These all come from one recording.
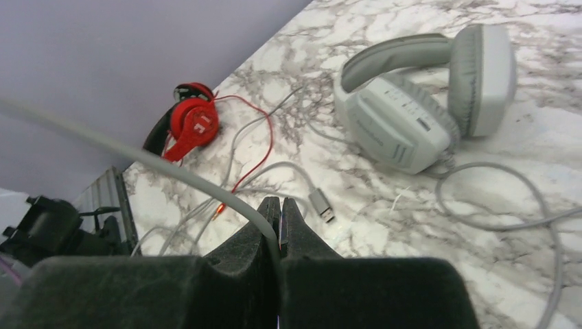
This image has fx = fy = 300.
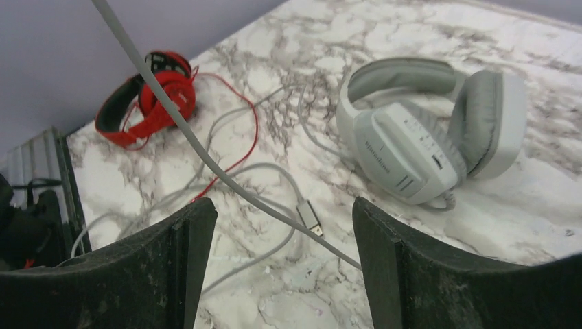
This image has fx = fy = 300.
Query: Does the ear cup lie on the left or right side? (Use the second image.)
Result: Right
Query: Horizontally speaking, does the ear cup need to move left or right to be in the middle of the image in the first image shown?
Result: Left
